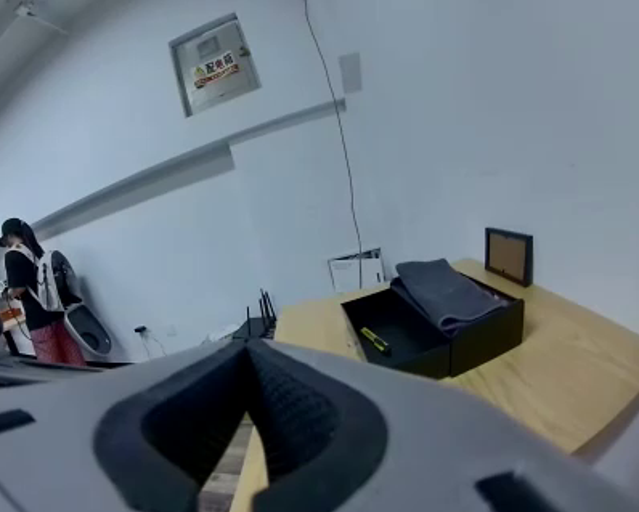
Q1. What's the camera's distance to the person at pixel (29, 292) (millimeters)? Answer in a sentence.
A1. Relative to the camera, the person at pixel (29, 292) sits at a depth of 890 mm.

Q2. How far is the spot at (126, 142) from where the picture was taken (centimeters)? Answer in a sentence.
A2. The distance between the lens and the spot at (126, 142) is 105.3 cm.

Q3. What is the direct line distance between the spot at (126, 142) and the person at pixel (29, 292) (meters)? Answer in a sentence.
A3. As the crow flies, the spot at (126, 142) to the person at pixel (29, 292) is 1.277 m.

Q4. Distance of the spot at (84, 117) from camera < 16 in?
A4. No

